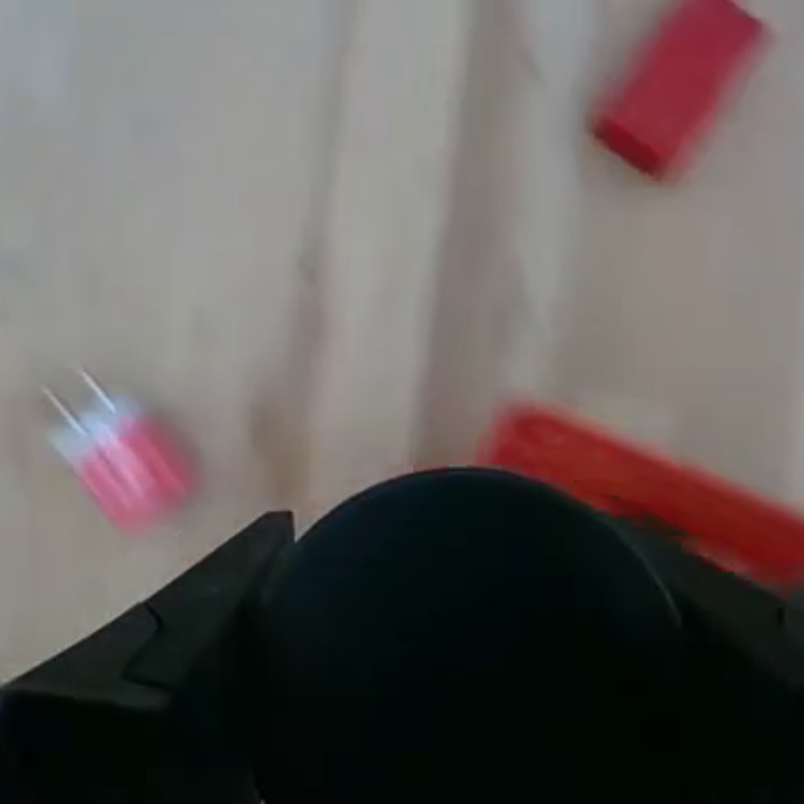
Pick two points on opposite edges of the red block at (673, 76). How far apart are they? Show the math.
True size: about 3.2 cm
Endpoints: (639, 52), (717, 108)
Apparent size = sqrt((717 - 639)^2 + (108 - 52)^2) = 96 px
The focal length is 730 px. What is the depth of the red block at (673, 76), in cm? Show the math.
Distance = focal length * true size / apparent size = 730 * 3.2 / 96 = 24.3 cm
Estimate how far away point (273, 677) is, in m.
0.07
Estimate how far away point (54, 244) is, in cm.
24.7
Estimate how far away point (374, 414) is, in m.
0.25
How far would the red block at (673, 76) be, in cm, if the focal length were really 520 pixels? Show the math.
Distance = focal length * true size / apparent size = 520 * 3.2 / 96 = 17.3 cm
